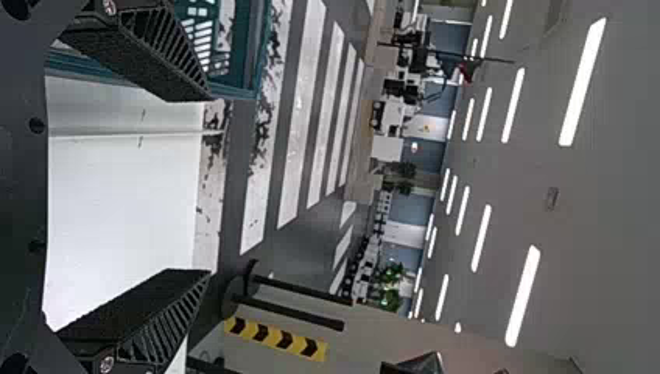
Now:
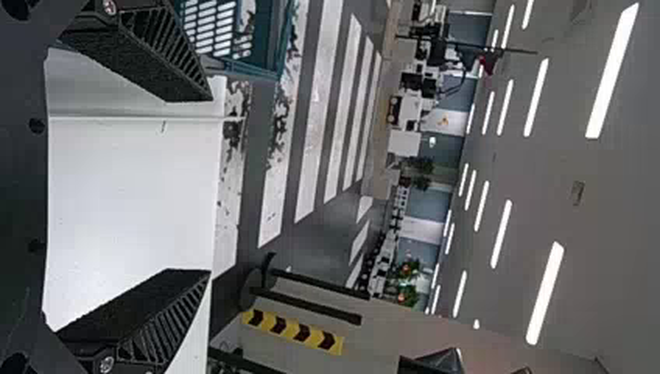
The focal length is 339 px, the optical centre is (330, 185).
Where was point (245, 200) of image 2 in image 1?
[226, 206]
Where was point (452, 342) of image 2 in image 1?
[432, 346]
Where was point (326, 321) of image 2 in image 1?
[308, 328]
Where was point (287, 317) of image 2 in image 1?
[269, 324]
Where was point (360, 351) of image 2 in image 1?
[342, 357]
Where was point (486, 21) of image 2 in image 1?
[466, 30]
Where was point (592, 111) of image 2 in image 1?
[564, 120]
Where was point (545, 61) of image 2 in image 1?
[521, 70]
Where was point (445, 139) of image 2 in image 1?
[427, 145]
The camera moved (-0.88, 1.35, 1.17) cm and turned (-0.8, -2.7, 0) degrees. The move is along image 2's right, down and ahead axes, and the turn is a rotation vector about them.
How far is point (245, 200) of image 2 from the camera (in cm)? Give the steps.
Match in image 1: (226, 206)
Lens distortion: small
With the camera's turn undone = (226, 206) rotated by (0.8, 2.7, 0) degrees = (243, 201)
Shift in x = 243 − 245 = -2 px, too small to triangulate
Estimated depth ≈ 227.2 cm
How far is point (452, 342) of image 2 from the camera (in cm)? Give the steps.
Match in image 1: (432, 346)
Lens distortion: small
With the camera's turn undone = (432, 346) rotated by (0.8, 2.7, 0) degrees = (449, 343)
Shift in x = 449 − 452 = -3 px, too small to triangulate
Estimated depth ≈ 259.9 cm
